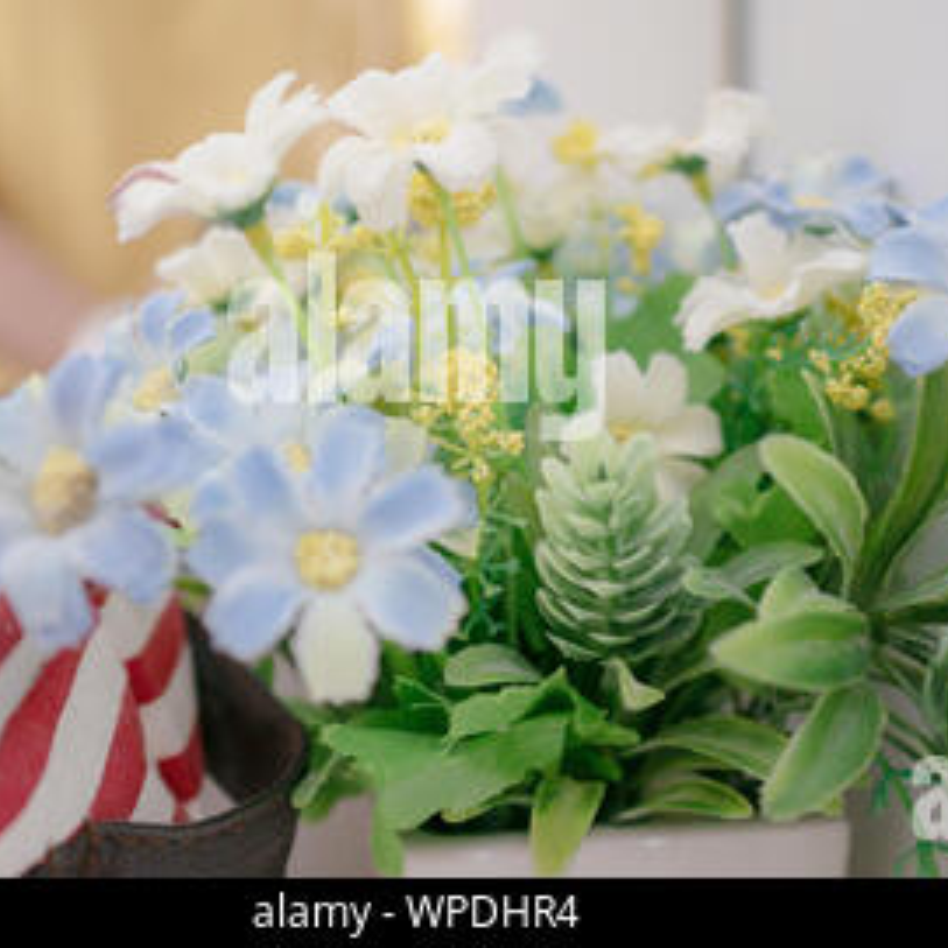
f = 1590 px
[request] Between the white flower at (330, 554) and the green leaf at (921, 470), what's the distance (millimetres)? Roughly is fine.
[reply] 130
[request] How far apart, point to point, are the flower stem at (278, 271) and the flower petal at (411, 603) (millimetres)? Roughly is fine.
[reply] 90
[request] The green leaf at (921, 470) further away than the white flower at (330, 554)?
[reply] Yes
[request] Does the flower petal at (411, 603) lie farther from the camera than the flower pot at (652, 851)?
[reply] No
